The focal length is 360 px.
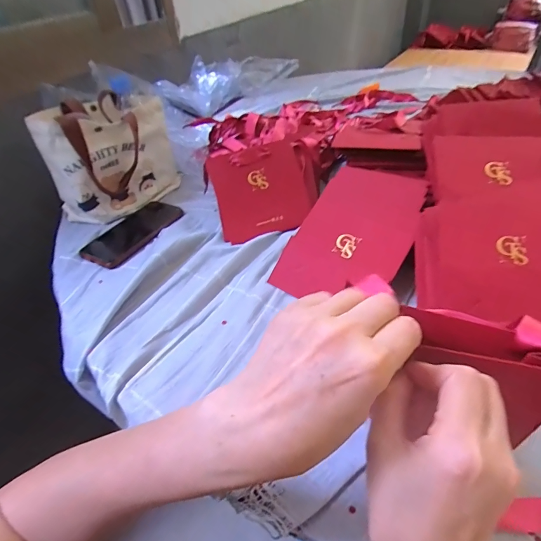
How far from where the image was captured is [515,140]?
1.444 ft

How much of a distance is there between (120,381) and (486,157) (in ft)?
1.607

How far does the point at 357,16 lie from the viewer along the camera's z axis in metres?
2.100

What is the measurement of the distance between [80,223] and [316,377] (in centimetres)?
55.9

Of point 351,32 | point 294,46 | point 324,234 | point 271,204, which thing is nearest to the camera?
point 324,234

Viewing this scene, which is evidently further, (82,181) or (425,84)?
(425,84)

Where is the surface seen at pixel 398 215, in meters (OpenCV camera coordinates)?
(0.162, -0.070, 0.450)

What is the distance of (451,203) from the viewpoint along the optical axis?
0.391 meters

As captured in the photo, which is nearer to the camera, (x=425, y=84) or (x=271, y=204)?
(x=271, y=204)

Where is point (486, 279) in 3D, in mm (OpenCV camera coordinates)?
(216, 9, 356)

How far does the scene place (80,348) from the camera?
408 mm

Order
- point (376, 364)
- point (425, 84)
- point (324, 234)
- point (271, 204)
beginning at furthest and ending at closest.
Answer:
point (425, 84)
point (271, 204)
point (324, 234)
point (376, 364)

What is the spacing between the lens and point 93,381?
1.279ft

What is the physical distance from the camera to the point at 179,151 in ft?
2.300

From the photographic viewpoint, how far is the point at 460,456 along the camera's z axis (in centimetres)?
16.0

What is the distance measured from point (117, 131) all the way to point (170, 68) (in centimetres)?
56.2

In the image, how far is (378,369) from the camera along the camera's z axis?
166 mm

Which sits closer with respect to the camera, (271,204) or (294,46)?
(271,204)

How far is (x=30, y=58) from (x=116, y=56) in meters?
0.277

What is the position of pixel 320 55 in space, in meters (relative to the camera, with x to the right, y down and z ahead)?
(0.259, -1.102, 1.823)

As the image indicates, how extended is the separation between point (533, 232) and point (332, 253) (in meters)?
0.211

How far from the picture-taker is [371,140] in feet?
1.992

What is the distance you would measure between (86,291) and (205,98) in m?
0.639
